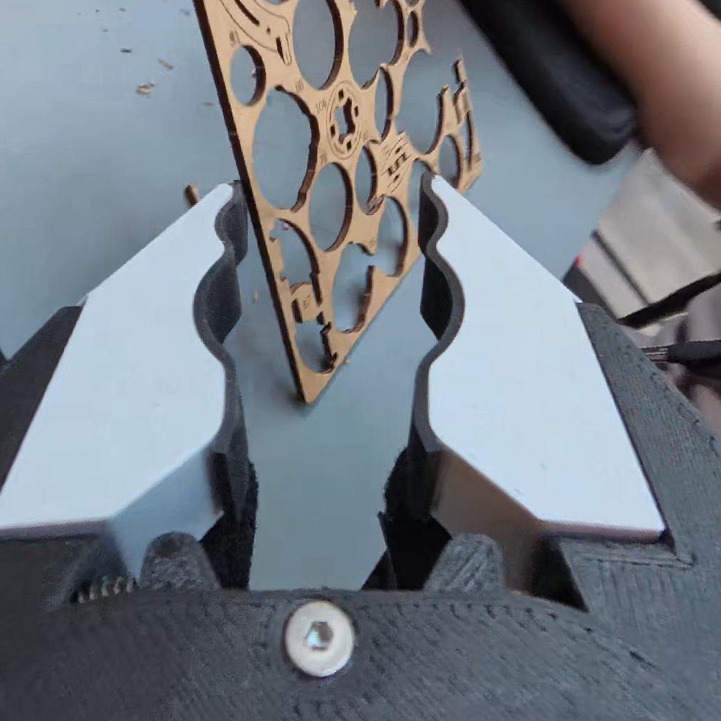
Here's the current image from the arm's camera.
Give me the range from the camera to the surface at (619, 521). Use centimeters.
6.9 centimeters
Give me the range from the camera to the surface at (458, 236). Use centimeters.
10.7 centimeters
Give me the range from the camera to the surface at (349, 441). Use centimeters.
18.8 centimeters
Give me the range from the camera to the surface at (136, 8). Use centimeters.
17.6 centimeters
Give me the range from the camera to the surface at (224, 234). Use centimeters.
11.1 centimeters
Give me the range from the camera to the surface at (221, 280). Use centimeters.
10.0 centimeters
